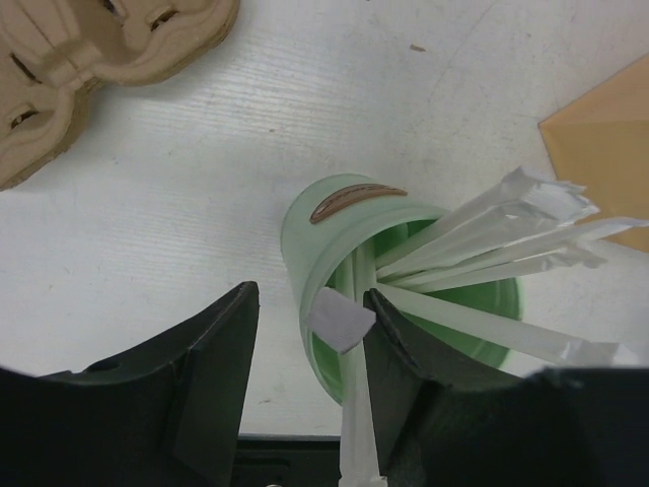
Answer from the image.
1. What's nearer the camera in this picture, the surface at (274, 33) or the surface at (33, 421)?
The surface at (33, 421)
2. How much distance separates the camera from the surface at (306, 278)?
About 0.184 meters
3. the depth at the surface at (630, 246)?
About 0.305 meters
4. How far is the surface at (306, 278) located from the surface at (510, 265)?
About 0.087 meters
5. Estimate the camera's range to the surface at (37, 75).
About 0.234 meters
